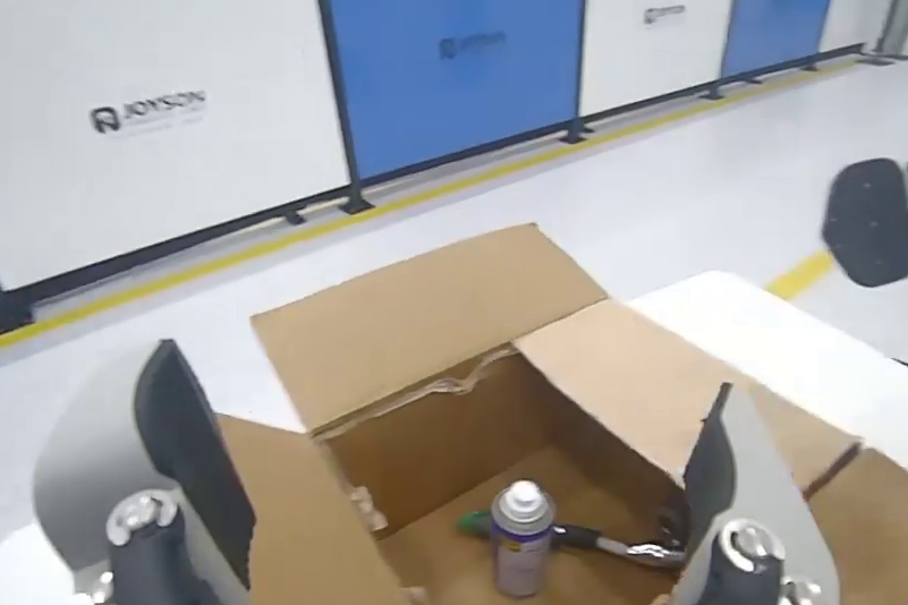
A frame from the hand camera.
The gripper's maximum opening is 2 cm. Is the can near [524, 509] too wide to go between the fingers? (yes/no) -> yes
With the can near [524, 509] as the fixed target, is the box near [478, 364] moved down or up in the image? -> down
